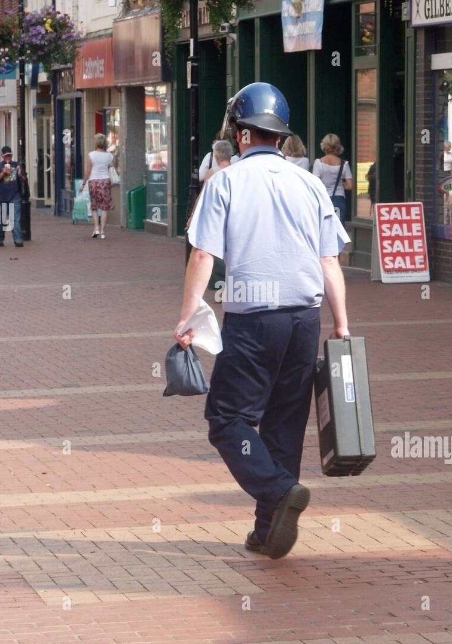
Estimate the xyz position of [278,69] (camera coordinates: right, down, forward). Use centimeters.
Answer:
(85, -408, 2421)

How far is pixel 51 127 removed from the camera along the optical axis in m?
42.9

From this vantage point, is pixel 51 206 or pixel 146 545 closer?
pixel 146 545

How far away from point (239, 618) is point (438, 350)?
7.33 meters

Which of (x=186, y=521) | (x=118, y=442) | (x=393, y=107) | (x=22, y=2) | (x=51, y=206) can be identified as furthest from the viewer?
(x=51, y=206)

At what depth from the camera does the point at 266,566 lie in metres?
6.28

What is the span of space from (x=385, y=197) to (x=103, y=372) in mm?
9449

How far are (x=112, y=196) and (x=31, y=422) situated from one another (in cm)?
2515

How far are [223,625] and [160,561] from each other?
3.11 feet

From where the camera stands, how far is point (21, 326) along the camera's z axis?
14733 mm

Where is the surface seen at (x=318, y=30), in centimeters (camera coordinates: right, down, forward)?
(134, -420, 2154)

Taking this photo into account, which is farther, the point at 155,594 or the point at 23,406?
the point at 23,406

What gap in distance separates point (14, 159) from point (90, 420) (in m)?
43.1

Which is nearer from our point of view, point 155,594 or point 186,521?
point 155,594

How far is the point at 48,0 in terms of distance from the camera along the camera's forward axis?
138 ft

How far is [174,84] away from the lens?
29.6 m

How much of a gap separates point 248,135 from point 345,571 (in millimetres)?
1844

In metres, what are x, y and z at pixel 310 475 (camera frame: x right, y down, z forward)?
(0.45, 0.82, 8.04)

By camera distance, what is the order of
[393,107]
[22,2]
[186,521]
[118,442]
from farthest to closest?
[22,2], [393,107], [118,442], [186,521]

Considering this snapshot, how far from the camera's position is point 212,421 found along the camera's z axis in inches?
241

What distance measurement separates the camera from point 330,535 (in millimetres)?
6780

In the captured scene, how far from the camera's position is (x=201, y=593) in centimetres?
587

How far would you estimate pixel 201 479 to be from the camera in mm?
7941
